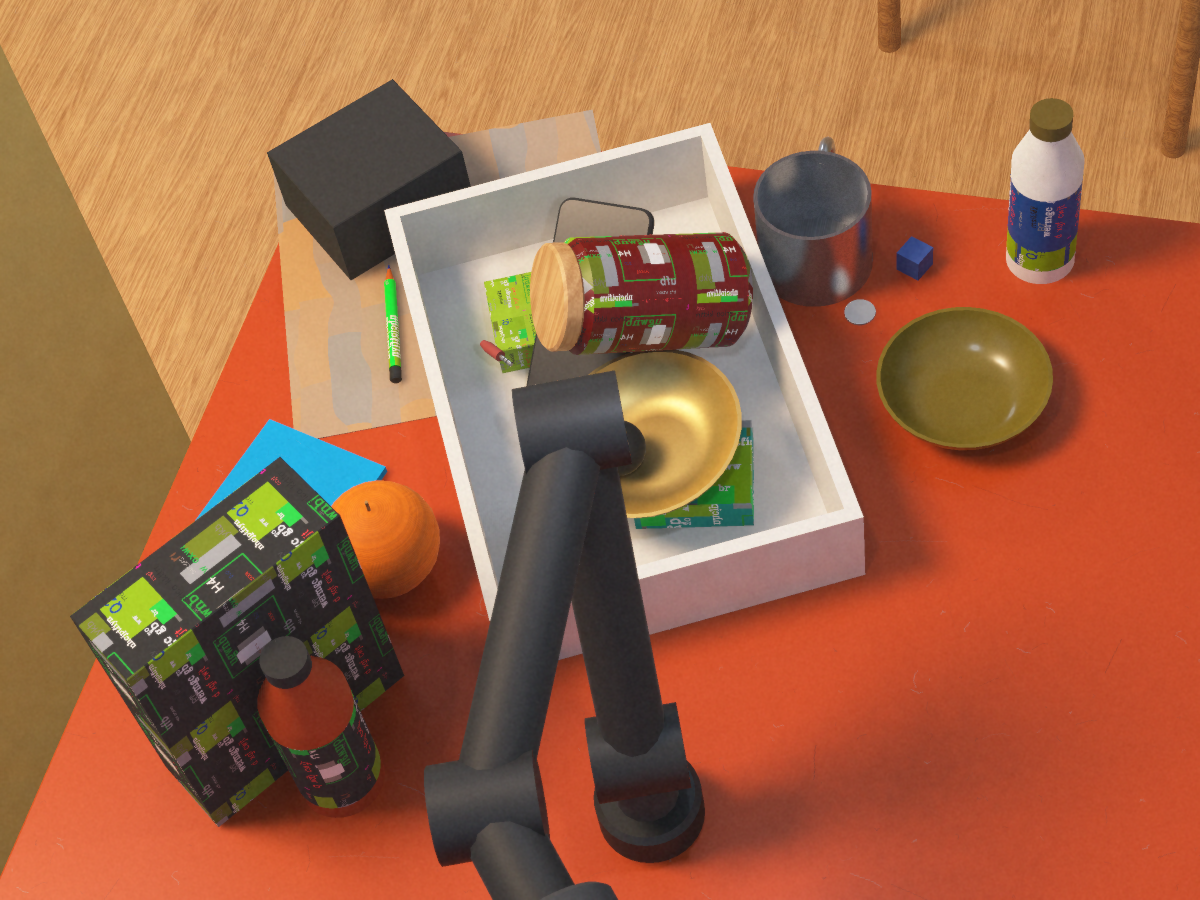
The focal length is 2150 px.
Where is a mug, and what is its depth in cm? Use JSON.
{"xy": [815, 210], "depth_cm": 168.2}
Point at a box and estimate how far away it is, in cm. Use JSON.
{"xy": [365, 173], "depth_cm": 168.8}
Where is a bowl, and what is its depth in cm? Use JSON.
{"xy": [964, 378], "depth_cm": 158.7}
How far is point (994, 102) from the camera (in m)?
2.618
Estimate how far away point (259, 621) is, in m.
1.342
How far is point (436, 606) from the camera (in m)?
1.534
